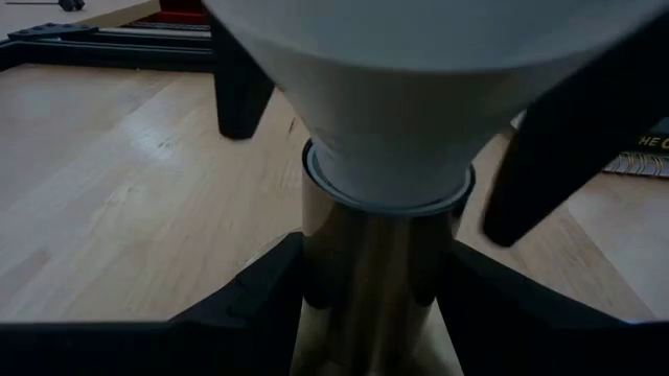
**Question:** How far does the metal socket at (371, 277) lie from the point of view of this shot? Give it in cm. A rough figure will do. Answer in a sentence.
**Answer:** From the viewpoint of this photo, the metal socket at (371, 277) is 8 cm away.

**Question:** What depth would a depth sensor at the camera report for the spot at (361, 155)? Give it in cm. A rough figure will do. Answer in a sentence.
**Answer:** The range from the camera to the spot at (361, 155) is 6 cm.

**Question:** distance camera the spot at (342, 272)
Give it in cm. A rough figure will do. Answer in a sentence.
**Answer:** Along the camera's viewing axis, the spot at (342, 272) is 8 cm out.

**Question:** From this vantage point, how far off is the spot at (299, 56)? Give it in cm. A rough figure will do. Answer in a sentence.
**Answer:** The distance from the camera to the spot at (299, 56) is 5 cm.

